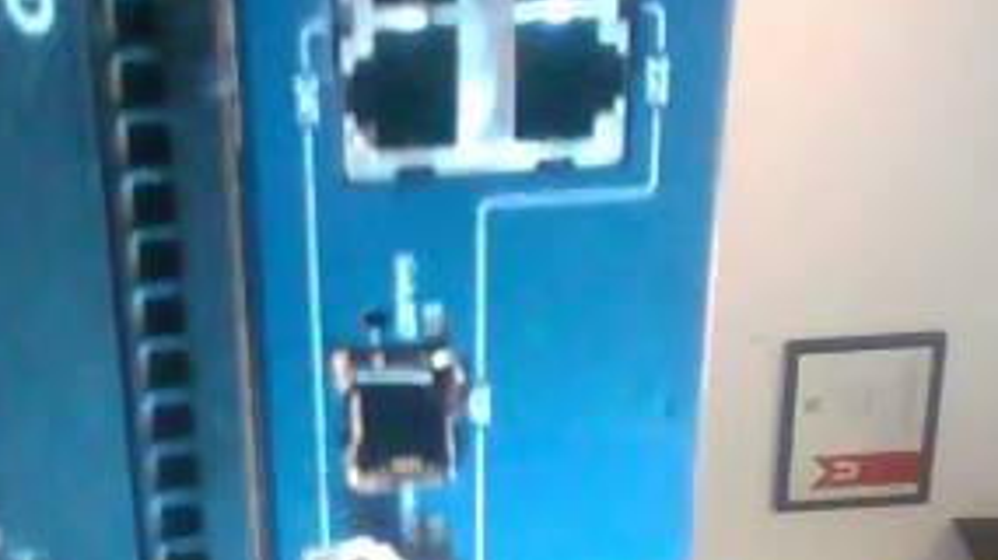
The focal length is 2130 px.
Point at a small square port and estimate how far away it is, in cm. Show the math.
Pixel: (400, 393)
Edge pixels: (348, 423), (462, 407)
Apparent size = sqrt((462 - 348)^2 + (423 - 407)^2) = 115 px
Actual size: about 1.1 cm
Depth = focal length * actual size / apparent size = 2130 * 1.1 / 115 = 20.4 cm
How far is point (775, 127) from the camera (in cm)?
259.4
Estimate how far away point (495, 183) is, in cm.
19.6
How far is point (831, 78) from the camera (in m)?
2.563
